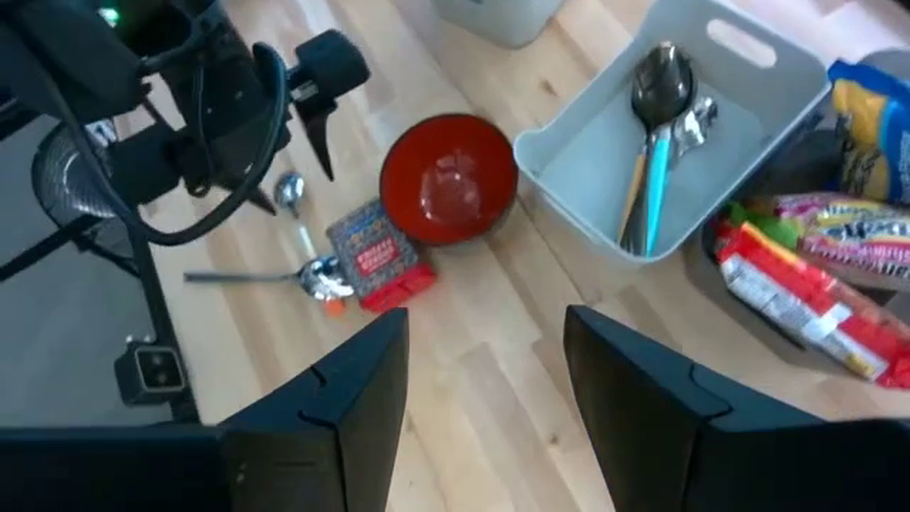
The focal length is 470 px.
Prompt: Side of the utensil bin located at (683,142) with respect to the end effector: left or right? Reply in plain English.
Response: For the utensil bin located at (683,142), it's right.

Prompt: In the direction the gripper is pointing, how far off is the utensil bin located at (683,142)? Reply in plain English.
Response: 31 cm.

